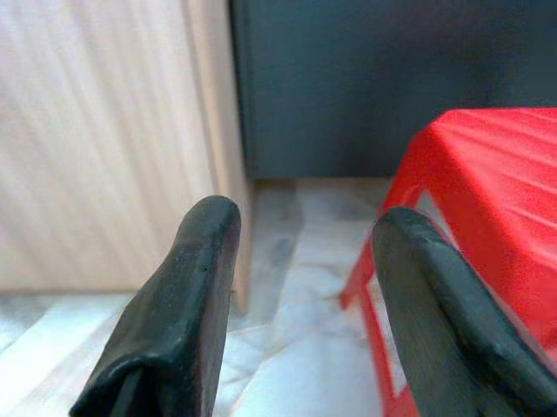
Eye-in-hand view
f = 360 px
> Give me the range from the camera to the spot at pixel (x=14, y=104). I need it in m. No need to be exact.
0.40 m
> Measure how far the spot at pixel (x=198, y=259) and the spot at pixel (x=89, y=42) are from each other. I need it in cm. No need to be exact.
37 cm
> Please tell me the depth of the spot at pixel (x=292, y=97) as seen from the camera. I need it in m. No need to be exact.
0.57 m
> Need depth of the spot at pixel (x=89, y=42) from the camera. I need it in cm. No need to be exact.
35 cm
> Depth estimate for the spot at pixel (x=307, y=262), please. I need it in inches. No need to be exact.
32 in
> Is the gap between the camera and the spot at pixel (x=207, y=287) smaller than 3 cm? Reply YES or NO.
NO
